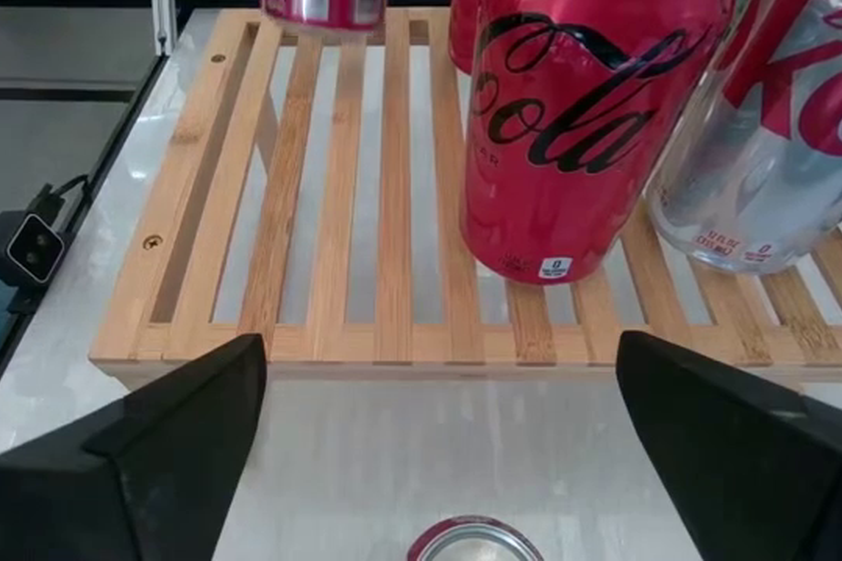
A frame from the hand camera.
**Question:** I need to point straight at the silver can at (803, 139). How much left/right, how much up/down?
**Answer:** The horizontal and vertical correction to target the silver can at (803, 139) is 4.4 inches right and 1.6 inches up.

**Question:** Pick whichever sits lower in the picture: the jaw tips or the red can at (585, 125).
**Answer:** The jaw tips are lower in the picture.

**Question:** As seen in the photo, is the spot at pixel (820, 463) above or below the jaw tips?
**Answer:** The spot at pixel (820, 463) appears below the jaw tips in the photo.

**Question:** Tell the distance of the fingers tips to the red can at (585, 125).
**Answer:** The distance from the fingertips to the red can at (585, 125) is 3.1 inches.

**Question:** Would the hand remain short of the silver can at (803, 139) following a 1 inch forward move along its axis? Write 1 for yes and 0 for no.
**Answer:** 1

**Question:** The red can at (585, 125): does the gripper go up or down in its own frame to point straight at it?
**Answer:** In the gripper frame, pointing straight at the red can at (585, 125) requires the gripper to move up.

